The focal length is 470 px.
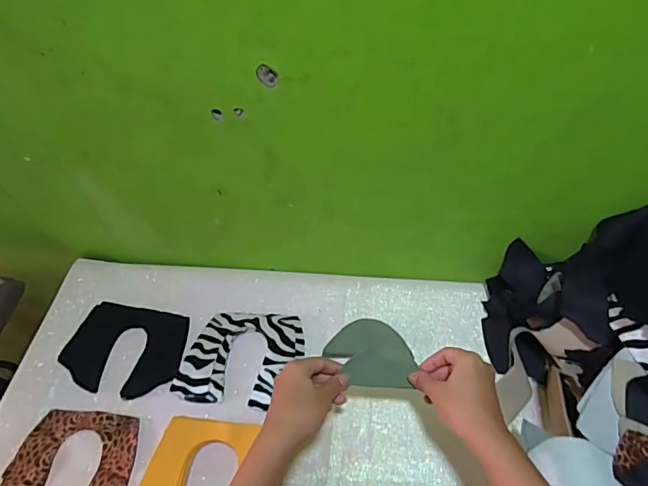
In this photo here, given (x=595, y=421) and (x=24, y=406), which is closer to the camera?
(x=595, y=421)

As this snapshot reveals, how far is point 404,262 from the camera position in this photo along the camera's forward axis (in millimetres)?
679

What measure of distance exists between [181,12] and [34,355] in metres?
0.497

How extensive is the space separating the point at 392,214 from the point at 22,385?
520 millimetres

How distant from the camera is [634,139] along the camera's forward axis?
450mm

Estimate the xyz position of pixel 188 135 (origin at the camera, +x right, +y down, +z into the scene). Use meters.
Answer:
(-0.149, -0.119, 0.534)

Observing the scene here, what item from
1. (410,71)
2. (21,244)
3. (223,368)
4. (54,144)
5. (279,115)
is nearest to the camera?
(410,71)

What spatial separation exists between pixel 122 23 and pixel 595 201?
1.710ft

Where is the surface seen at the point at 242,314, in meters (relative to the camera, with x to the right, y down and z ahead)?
(-0.112, 0.100, 0.667)

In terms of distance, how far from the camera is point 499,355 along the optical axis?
0.594m

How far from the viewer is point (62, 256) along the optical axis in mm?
791

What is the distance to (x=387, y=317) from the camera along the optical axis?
66.3 centimetres

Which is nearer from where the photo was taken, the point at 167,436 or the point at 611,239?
the point at 611,239

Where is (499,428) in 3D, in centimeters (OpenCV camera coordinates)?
(15.6, 16.4, 40.0)

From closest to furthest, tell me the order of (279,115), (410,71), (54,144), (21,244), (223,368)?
(410,71)
(279,115)
(54,144)
(223,368)
(21,244)

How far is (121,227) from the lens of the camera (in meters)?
0.697

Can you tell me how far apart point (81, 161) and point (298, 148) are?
0.879 ft

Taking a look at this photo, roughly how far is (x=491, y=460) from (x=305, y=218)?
0.355m

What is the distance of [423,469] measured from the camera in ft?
1.745

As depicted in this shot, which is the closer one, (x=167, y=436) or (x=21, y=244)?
(x=167, y=436)

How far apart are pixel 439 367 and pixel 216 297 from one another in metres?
0.349

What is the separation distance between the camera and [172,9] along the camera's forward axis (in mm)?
415

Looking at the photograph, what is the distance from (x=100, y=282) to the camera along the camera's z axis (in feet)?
2.382
